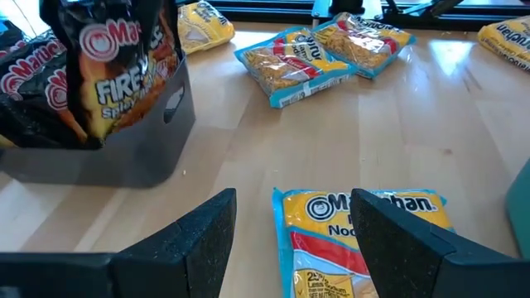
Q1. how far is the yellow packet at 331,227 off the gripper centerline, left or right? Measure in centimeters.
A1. Roughly 3.8 cm right for the yellow packet at 331,227.

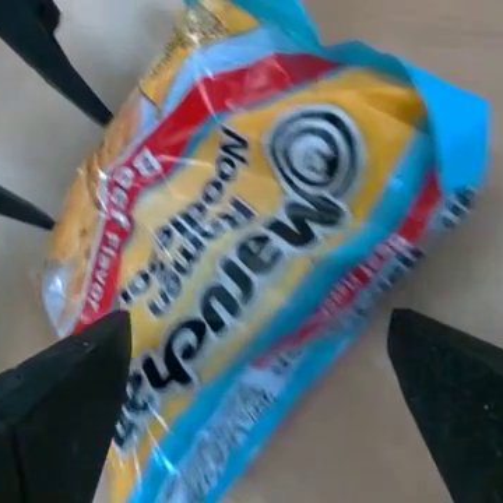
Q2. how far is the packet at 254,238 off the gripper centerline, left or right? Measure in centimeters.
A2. Roughly 0.3 cm left for the packet at 254,238.

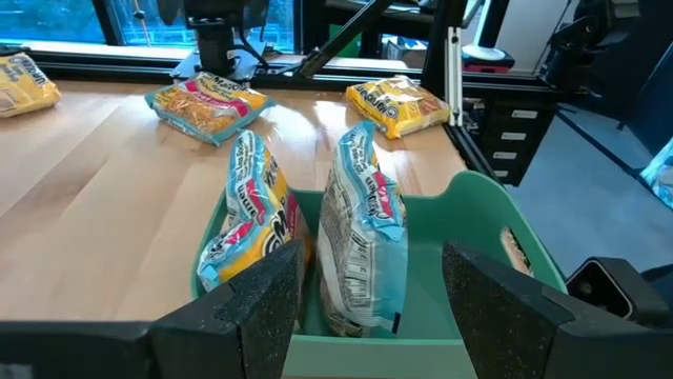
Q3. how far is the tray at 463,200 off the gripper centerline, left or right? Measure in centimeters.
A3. Roughly 9.1 cm right for the tray at 463,200.

